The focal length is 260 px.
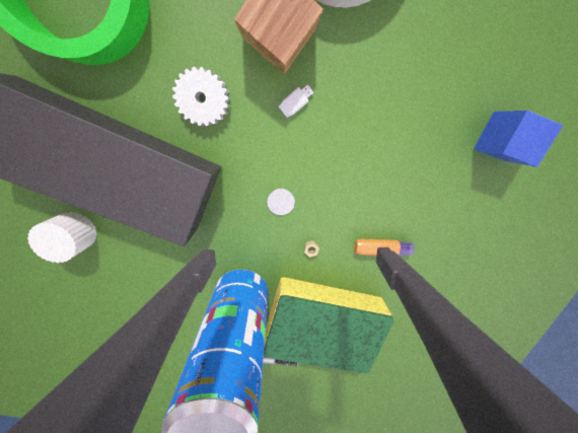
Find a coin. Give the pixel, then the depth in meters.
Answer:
[281,202], 0.237 meters

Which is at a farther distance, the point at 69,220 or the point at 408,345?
the point at 408,345

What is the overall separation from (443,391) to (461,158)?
305 millimetres

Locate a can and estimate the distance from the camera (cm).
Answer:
(222, 372), 15.7 cm

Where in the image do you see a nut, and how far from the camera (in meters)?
(311,251), 0.256 meters

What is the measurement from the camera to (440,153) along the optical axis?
0.226m

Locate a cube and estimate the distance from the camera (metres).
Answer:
(278,17), 0.156 metres

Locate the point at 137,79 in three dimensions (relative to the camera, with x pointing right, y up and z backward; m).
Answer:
(-0.116, 0.106, -0.201)

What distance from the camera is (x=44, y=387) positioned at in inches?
12.38

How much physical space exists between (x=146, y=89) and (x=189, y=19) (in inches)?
2.39

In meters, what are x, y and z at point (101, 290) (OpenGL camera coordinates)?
(-0.186, -0.073, -0.269)

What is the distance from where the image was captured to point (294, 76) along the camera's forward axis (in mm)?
202

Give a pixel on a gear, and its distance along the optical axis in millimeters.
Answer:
(193, 92), 195 millimeters

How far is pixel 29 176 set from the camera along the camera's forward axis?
0.622 feet

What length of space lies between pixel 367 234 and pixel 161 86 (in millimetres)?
219

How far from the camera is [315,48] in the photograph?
0.195 meters

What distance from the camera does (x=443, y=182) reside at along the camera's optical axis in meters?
0.236

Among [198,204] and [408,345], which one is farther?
[408,345]

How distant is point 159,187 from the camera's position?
7.65 inches

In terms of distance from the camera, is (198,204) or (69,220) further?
(69,220)

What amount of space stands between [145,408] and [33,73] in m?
0.368

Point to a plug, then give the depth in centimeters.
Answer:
(295,100), 20.3 centimeters

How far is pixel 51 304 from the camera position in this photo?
274 millimetres
